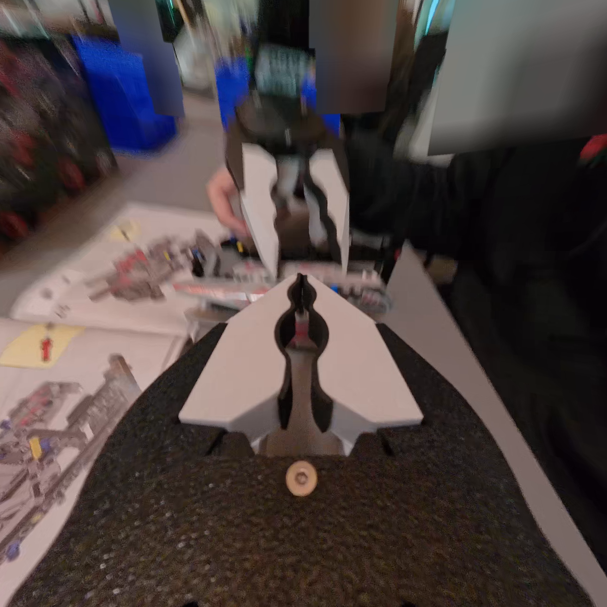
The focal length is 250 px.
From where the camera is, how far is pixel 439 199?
33.7 centimetres

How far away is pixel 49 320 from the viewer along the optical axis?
0.186m

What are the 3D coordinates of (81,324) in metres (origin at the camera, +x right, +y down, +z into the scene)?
(-0.165, 0.016, 0.189)

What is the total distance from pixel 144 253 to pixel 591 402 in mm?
398

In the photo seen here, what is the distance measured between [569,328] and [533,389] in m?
0.059

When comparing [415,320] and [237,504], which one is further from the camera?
[415,320]

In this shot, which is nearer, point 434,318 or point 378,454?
point 378,454

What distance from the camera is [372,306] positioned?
18.6 cm

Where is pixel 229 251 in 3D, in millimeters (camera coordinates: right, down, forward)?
(-66, -47, 227)

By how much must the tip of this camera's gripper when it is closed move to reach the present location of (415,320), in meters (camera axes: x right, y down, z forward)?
(0.115, 0.032, 0.108)

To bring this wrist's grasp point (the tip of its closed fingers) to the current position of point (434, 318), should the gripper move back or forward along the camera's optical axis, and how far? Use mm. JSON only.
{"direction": "forward", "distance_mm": 114}

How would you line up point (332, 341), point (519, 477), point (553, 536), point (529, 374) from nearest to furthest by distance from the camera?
point (332, 341), point (553, 536), point (519, 477), point (529, 374)

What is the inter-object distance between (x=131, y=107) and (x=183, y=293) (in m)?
0.370

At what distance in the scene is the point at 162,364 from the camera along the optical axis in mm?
162

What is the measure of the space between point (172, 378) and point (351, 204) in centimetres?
31.6

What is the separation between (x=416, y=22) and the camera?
120.6 cm

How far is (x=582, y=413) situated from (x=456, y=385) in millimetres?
80

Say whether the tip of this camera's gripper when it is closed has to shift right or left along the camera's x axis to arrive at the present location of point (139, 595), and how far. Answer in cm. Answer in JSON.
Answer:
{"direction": "left", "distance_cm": 2.4}

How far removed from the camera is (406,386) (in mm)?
73

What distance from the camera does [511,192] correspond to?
0.280 m

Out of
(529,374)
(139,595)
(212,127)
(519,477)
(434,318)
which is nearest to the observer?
(139,595)

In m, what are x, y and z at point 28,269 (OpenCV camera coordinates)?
(-0.239, -0.029, 0.221)

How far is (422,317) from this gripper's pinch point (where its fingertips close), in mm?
171

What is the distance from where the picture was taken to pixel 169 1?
6.680ft

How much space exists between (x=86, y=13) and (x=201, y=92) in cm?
305.2

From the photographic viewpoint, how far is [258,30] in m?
0.167

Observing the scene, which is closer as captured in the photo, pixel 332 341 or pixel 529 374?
pixel 332 341
